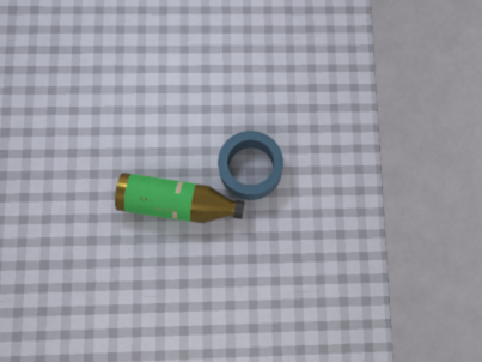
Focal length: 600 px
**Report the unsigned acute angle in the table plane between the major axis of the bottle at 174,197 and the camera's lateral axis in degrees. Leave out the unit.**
9

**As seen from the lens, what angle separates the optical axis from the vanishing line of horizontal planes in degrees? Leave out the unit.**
77

